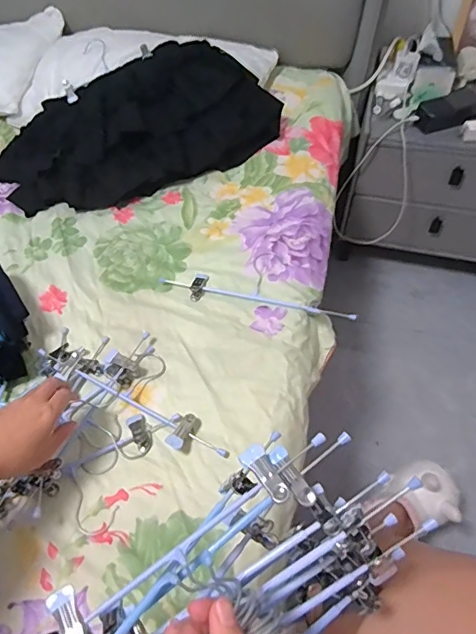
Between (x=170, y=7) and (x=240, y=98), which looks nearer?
(x=240, y=98)

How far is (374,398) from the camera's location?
3.729ft

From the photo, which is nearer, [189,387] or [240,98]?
[189,387]

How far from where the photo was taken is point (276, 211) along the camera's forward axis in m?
0.854

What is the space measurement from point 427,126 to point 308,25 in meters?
0.344

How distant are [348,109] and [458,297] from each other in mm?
539

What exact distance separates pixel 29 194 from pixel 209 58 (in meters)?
0.426

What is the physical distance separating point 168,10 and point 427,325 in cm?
96.3

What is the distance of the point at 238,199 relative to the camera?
0.880 meters

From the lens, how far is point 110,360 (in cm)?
66.9

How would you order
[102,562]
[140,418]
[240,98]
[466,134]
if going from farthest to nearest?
[466,134] → [240,98] → [140,418] → [102,562]

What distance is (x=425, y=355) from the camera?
1203mm

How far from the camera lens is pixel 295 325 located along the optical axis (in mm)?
727

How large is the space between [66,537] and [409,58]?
109.9 centimetres

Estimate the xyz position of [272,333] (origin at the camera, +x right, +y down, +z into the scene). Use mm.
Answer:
(48, 23, 712)

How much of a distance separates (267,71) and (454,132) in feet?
1.334

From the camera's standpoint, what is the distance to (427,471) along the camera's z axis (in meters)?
0.896

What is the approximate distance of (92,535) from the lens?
1.805 feet

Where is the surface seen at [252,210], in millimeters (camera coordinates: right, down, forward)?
(24, -190, 860)

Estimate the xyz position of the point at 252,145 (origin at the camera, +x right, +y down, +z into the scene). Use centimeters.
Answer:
(2.5, -33.3, 93.5)

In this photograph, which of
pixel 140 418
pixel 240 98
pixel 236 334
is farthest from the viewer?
pixel 240 98

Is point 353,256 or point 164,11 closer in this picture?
point 164,11

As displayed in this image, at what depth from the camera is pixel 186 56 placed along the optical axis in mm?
903
